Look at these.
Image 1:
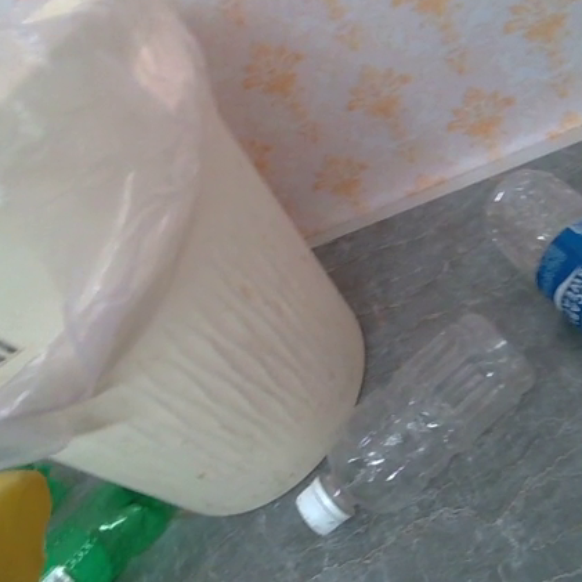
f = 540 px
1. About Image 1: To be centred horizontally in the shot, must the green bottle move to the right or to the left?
right
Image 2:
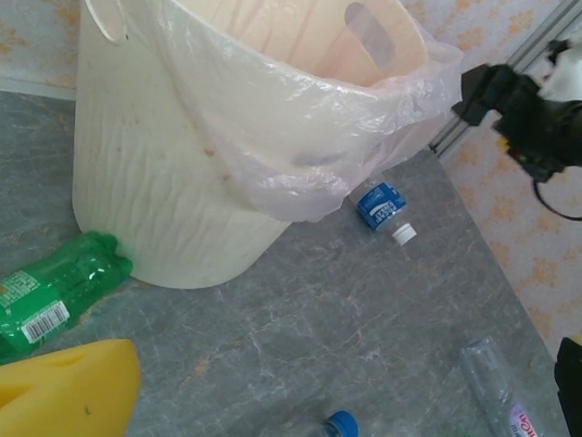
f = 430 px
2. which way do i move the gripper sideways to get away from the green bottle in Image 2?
right
